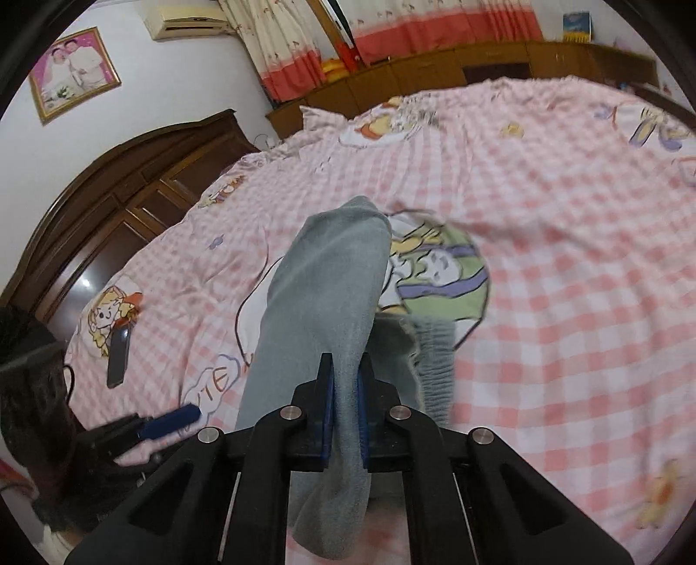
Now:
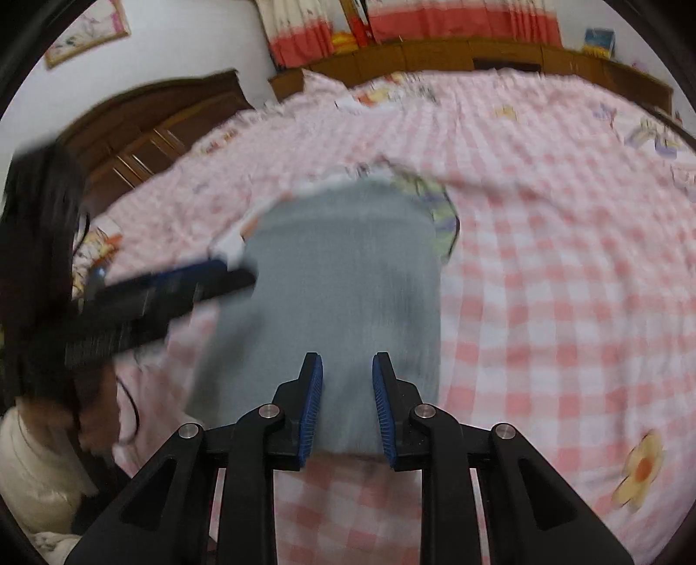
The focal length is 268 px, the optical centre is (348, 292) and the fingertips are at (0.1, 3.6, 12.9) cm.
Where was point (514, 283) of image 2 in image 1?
[548, 337]
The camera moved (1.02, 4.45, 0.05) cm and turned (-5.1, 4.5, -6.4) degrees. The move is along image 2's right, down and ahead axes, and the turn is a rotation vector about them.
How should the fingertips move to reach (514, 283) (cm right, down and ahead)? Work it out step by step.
Same point in image 1: (548, 337)
Lens distortion: too large to triangulate
Depth by eye ≈ 18.5 cm
Right of the camera ≈ 13.2 cm
Down from the camera ≈ -0.7 cm
From the fingertips = (right, down, depth) - fingertips = (13.2, -0.7, 18.5) - (0.1, 3.6, 12.9) = (13.1, -4.3, 5.6) cm
Between the fingers? no
